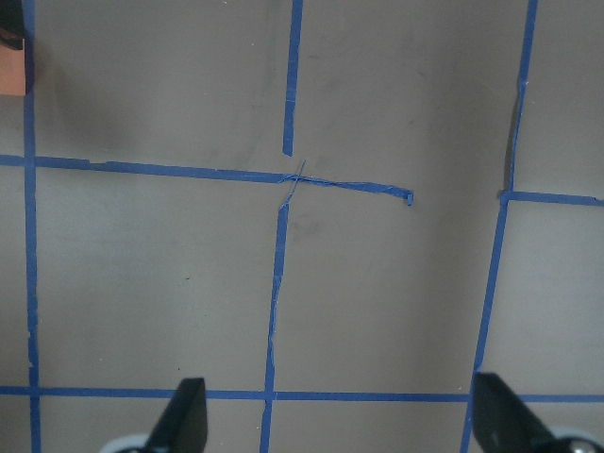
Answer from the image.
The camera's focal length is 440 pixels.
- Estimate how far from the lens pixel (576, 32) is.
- 44.5 cm
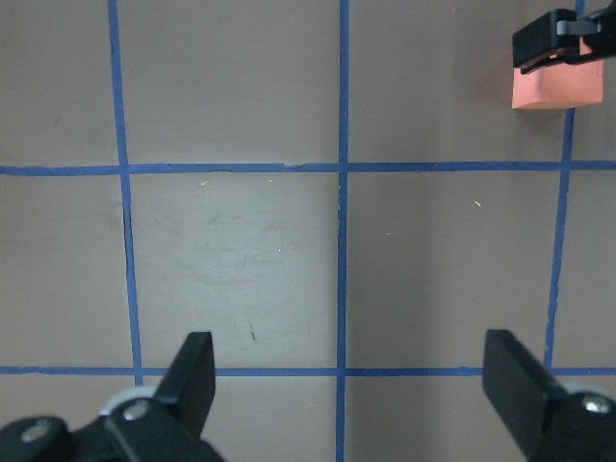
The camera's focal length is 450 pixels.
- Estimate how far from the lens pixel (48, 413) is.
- 54.4 cm
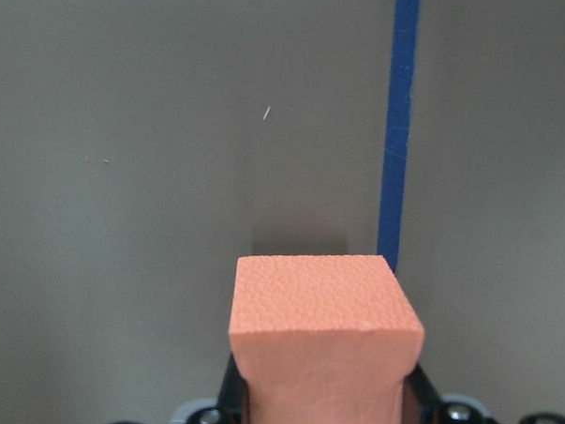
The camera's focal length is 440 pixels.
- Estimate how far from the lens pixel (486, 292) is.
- 19.9 cm
